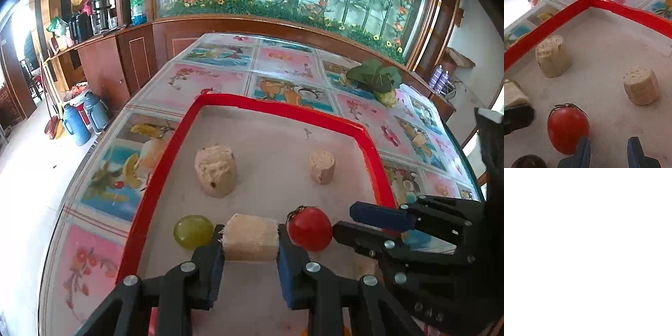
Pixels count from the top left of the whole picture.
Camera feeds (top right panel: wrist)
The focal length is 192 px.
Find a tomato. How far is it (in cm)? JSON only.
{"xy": [567, 129], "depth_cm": 12.4}
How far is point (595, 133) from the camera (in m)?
0.14
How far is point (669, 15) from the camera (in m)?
0.22
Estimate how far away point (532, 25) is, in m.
0.25
